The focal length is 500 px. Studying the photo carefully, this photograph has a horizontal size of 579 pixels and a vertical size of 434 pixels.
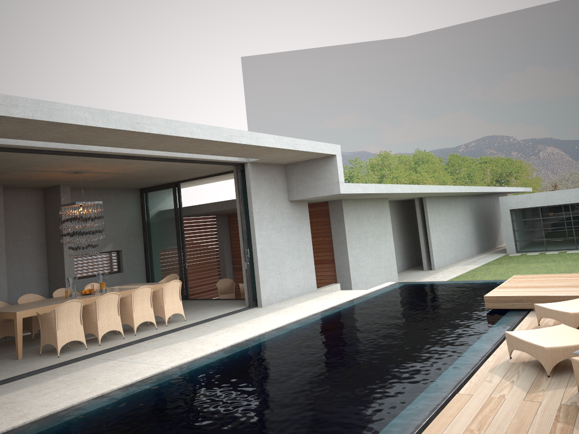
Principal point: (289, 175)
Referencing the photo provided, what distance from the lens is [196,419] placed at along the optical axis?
4737 millimetres

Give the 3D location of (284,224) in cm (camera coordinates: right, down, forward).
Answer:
(-12, 121, 1221)

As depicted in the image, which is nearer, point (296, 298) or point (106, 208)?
point (296, 298)

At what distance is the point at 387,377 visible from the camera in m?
5.38

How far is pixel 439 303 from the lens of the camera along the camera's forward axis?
9424 mm

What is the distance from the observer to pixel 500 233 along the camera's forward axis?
30109 millimetres

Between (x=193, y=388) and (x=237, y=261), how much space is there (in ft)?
38.5

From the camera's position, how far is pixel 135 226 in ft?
47.3

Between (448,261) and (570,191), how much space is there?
6703 mm

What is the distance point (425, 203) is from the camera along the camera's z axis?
20474mm

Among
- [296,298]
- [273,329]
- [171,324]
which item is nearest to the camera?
[273,329]

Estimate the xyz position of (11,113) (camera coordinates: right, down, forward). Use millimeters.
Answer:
(-3152, -701, 5668)

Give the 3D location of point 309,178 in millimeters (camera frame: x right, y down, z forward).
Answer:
(474, 92, 12146)

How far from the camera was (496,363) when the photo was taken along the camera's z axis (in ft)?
17.9

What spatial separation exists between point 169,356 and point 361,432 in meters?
4.06

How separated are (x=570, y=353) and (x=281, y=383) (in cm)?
297

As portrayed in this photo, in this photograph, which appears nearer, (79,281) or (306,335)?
(306,335)

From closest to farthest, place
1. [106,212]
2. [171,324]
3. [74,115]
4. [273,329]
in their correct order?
[74,115], [273,329], [171,324], [106,212]

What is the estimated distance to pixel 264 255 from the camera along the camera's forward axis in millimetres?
11385

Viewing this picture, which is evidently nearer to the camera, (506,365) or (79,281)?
(506,365)

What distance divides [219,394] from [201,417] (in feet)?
2.05

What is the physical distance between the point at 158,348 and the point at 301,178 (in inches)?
220

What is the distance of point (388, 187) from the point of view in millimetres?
13912
